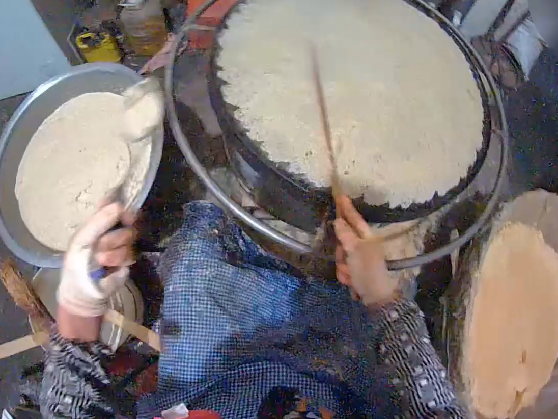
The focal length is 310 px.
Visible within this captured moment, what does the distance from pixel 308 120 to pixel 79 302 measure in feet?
1.478

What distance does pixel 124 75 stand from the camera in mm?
849

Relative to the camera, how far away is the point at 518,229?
72.8 centimetres

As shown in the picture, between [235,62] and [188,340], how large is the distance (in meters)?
0.503

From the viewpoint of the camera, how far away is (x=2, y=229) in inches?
22.22

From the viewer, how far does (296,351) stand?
421mm

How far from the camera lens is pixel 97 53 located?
974 millimetres

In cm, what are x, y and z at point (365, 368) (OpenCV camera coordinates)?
(11.6, 21.0, 36.6)

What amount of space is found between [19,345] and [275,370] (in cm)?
56.8

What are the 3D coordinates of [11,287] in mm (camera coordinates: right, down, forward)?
(-595, 166, 489)

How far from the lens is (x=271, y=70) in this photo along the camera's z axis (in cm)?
54.6

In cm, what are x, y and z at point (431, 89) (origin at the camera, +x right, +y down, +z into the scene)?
(32.8, -26.1, 58.2)

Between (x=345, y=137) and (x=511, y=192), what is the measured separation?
494 mm

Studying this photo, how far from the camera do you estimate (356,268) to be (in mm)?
433

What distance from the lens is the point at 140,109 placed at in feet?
1.637

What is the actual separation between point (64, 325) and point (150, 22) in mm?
1070

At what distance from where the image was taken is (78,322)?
0.971 feet
